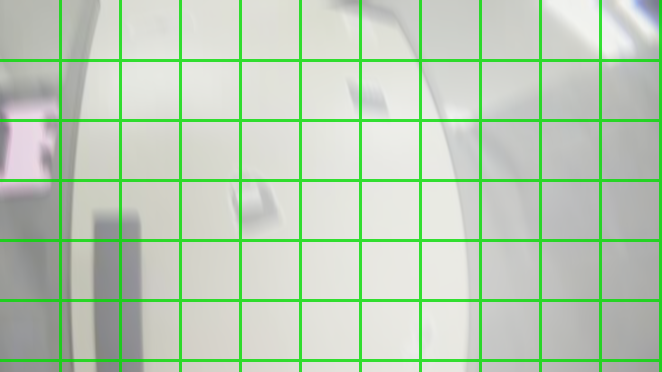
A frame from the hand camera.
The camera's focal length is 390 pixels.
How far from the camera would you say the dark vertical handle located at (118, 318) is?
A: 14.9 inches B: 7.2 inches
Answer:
B
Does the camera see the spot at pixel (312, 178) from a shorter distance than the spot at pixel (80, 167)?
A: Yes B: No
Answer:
B
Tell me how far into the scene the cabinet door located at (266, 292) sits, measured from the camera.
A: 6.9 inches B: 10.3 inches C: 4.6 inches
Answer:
B
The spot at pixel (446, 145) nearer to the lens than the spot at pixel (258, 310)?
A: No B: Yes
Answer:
A
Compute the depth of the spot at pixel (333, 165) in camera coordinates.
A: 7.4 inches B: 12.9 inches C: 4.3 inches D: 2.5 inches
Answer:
B
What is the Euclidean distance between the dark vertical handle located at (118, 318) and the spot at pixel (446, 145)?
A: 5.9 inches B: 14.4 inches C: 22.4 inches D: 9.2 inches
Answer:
B
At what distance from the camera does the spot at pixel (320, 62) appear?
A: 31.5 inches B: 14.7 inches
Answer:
B
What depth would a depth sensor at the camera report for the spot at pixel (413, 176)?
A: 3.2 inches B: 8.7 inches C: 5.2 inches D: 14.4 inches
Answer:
D
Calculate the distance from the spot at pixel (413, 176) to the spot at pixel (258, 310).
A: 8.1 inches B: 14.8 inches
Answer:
A
